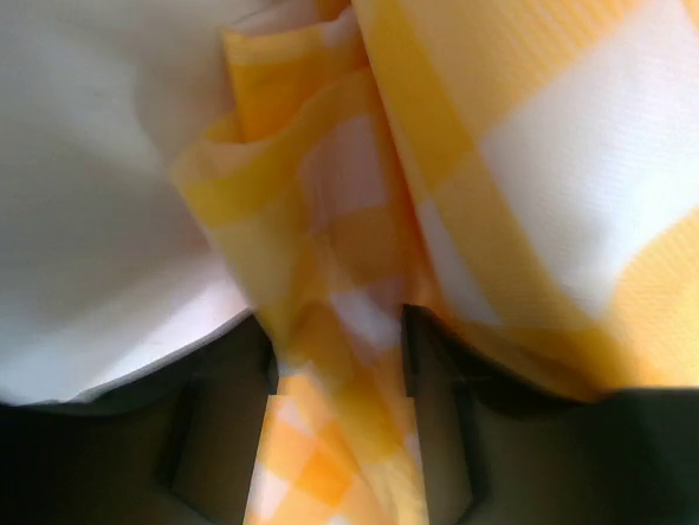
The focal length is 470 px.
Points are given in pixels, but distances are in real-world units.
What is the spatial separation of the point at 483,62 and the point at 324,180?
0.050m

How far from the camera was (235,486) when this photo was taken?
102 millimetres

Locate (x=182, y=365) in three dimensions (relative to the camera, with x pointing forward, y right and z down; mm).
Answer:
(92, -33, 20)

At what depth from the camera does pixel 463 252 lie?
0.103 m

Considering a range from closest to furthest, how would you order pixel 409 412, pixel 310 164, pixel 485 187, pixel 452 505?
pixel 452 505 → pixel 485 187 → pixel 310 164 → pixel 409 412

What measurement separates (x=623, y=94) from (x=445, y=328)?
63 mm

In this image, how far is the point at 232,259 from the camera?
4.44 inches

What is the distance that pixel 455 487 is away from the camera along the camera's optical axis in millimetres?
74

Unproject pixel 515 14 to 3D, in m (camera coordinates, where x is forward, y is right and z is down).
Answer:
(0.080, 0.029, -0.044)

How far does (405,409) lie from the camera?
14.3 centimetres

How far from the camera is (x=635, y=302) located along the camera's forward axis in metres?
0.097

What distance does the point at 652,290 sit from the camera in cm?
9.7

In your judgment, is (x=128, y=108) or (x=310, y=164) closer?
(x=128, y=108)

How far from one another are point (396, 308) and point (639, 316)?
60 mm

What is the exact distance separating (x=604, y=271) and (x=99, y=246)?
0.353 ft

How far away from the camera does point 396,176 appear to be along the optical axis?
0.118m

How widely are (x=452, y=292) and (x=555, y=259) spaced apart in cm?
2.7

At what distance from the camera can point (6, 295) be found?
0.298 feet

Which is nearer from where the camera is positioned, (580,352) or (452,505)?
(452,505)

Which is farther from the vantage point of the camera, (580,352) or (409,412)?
(409,412)

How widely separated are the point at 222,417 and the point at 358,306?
0.174ft

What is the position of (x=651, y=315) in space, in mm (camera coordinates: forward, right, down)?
(98, 65, 11)

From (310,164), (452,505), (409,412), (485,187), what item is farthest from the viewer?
(409,412)
